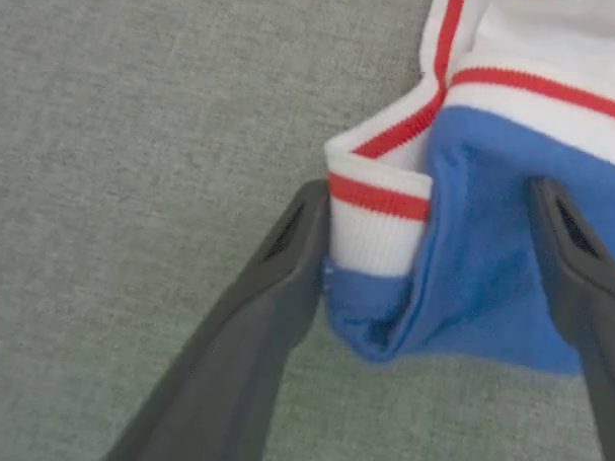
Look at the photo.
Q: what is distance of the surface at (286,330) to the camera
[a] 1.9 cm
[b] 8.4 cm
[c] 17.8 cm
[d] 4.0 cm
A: [b]
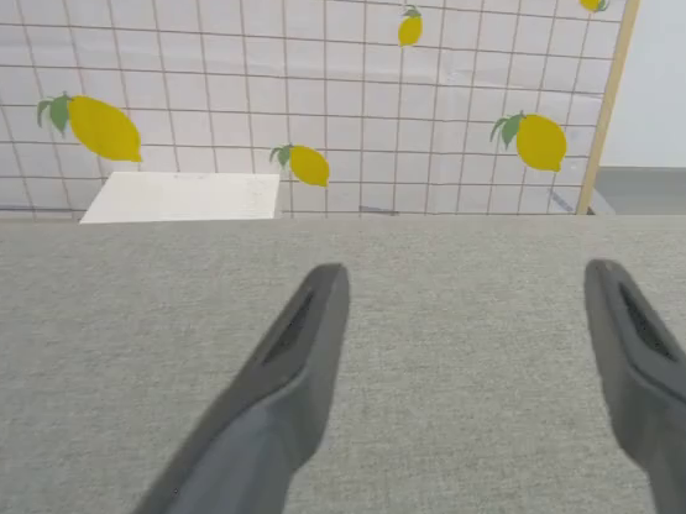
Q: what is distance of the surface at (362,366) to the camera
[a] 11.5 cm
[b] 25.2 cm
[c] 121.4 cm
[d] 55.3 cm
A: [b]
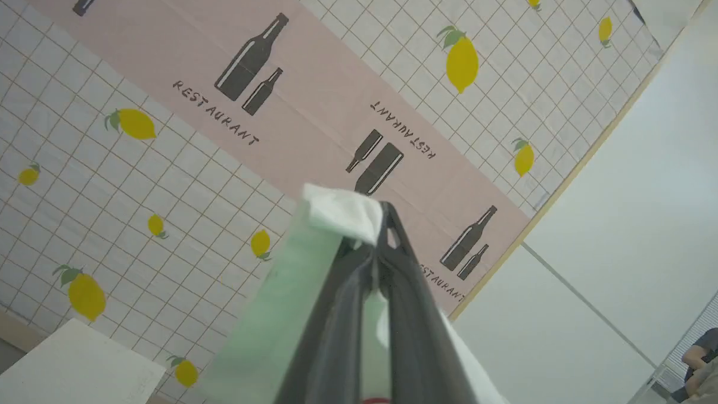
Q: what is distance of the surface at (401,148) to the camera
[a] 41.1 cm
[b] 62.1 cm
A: [b]
